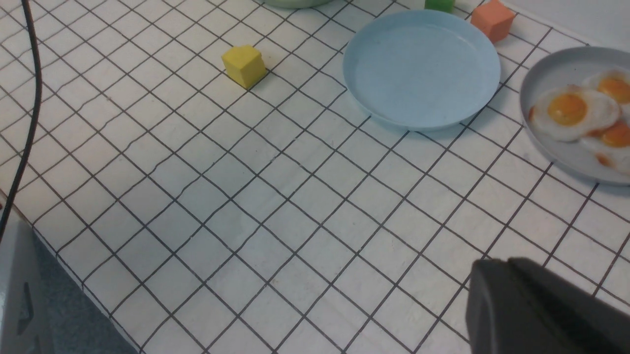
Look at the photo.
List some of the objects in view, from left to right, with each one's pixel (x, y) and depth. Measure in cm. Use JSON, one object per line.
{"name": "yellow cube", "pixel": [244, 65], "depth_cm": 53.9}
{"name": "light blue plate", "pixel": [425, 70], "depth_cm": 56.1}
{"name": "orange cube", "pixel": [492, 18], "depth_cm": 55.2}
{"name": "fried egg", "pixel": [569, 113], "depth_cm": 50.0}
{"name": "gray plate", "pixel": [571, 66], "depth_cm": 54.4}

